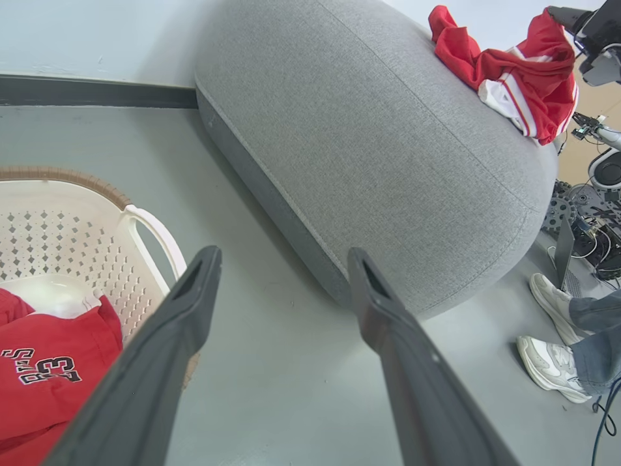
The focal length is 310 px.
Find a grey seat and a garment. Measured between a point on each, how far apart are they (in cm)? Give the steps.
Grey seat: pixel (386, 168), depth ≈ 35.7 cm
Garment: pixel (522, 80), depth ≈ 38.1 cm
Gap across the image ≈ 21.8 cm
Depth gap = 38.1 - 35.7 = 2.4 cm
Distance = √(gap across the image² + depth gap²) = √(21.8² + 2.4²) = 21.9 cm
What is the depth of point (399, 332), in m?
0.078
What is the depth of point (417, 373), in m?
0.069
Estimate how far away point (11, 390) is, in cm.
22.1
